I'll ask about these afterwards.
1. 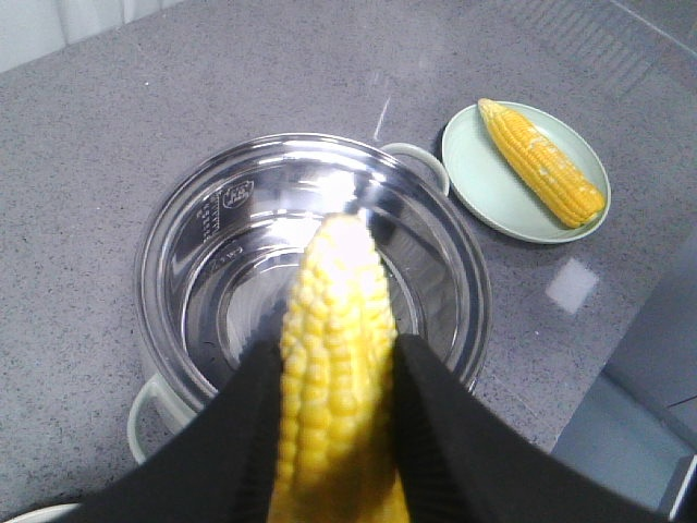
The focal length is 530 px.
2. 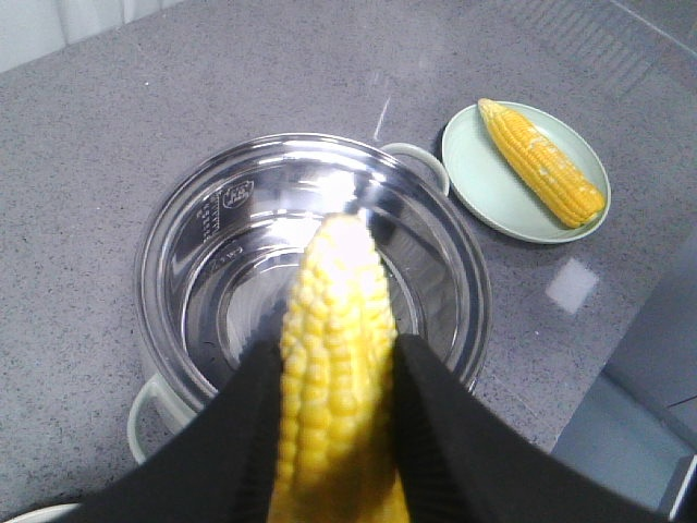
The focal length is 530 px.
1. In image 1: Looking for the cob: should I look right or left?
right
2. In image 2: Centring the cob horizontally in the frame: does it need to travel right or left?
left
